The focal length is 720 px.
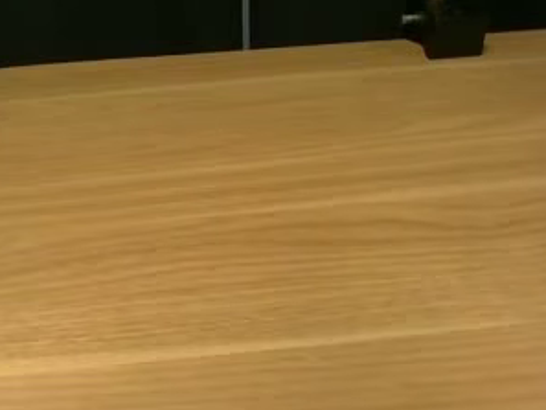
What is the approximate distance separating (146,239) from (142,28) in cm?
35.6

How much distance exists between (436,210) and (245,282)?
123mm

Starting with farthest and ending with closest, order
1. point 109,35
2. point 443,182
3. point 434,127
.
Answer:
point 109,35 > point 434,127 > point 443,182

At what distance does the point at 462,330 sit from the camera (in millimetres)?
331

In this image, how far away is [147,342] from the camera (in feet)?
1.023

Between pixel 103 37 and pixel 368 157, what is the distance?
329 millimetres

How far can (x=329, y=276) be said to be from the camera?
35.8 cm

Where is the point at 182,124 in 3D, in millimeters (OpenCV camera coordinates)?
(-62, -55, 490)

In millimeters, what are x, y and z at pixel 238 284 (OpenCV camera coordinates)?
(-18, 38, 350)

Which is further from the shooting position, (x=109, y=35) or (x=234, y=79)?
(x=109, y=35)

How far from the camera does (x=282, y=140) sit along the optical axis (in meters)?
0.473

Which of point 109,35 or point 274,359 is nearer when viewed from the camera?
point 274,359

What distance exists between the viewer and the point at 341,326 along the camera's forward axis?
12.95 inches

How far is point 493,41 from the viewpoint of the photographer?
634 millimetres

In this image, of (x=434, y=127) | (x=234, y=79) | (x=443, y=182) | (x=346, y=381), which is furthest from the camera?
(x=234, y=79)

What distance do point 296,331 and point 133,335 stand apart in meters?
0.073

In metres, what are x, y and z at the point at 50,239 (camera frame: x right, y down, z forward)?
(-0.119, 0.019, 0.372)

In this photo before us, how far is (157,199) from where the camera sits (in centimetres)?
41.0

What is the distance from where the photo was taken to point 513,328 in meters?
0.335

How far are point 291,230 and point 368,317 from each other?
7.3 centimetres

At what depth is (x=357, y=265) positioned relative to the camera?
367 millimetres

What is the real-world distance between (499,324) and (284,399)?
10.8 cm

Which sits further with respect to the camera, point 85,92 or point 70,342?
point 85,92
